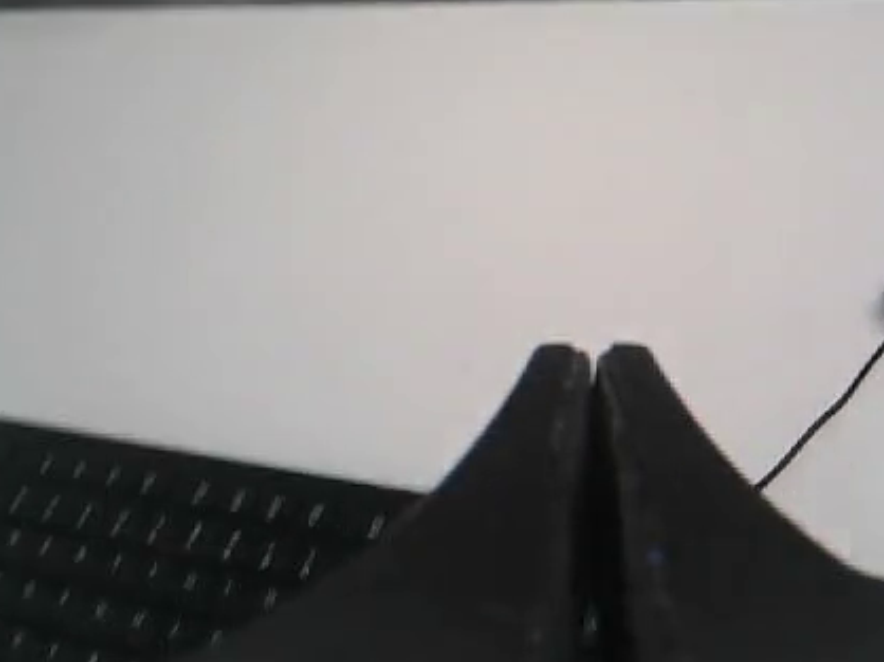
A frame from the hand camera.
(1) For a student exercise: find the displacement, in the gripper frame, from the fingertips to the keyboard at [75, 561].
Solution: Shift 0.205 metres left, 0.223 metres down and 0.252 metres forward.
